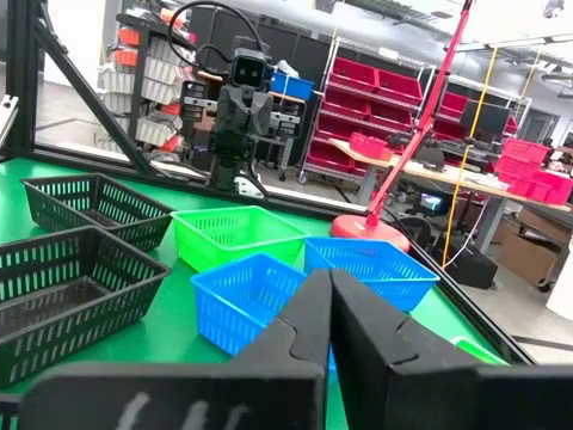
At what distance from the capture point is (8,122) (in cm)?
63.7

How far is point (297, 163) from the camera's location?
4648mm

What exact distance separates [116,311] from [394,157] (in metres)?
2.571

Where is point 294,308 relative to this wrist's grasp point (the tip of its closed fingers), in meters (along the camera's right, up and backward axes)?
(-0.010, 0.001, 0.031)

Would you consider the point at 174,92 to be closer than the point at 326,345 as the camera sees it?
No

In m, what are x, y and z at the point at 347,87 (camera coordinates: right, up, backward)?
(0.667, 1.377, -4.204)

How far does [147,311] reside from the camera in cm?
37.4

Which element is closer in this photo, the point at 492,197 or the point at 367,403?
the point at 367,403

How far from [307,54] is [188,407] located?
4.613 meters

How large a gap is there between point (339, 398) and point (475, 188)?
2601 mm

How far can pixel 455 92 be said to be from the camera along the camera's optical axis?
14.770 feet

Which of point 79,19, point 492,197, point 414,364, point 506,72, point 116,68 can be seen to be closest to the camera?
point 414,364

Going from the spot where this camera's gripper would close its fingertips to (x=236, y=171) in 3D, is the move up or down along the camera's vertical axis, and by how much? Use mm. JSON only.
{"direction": "up", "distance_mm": 103}

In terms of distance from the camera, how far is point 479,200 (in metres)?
3.652

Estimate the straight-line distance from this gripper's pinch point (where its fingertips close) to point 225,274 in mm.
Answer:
280

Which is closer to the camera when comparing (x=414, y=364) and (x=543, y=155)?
(x=414, y=364)

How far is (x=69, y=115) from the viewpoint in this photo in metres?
4.164

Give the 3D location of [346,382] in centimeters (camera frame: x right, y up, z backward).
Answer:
(1.3, -3.6, -8.3)

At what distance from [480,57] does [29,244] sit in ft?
17.632

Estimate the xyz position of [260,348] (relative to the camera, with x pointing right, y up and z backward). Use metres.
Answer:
(-0.004, -0.021, -0.062)

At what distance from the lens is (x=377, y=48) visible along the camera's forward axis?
4.310 meters

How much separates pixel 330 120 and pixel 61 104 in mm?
3074

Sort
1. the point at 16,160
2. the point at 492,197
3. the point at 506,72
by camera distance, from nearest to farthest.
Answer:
the point at 16,160 → the point at 492,197 → the point at 506,72

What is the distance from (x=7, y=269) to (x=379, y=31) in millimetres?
4753

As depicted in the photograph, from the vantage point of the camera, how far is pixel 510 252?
3.560 metres

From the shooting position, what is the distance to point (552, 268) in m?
3.191

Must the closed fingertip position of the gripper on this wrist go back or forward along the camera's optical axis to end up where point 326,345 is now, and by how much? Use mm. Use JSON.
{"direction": "back", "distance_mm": 45}
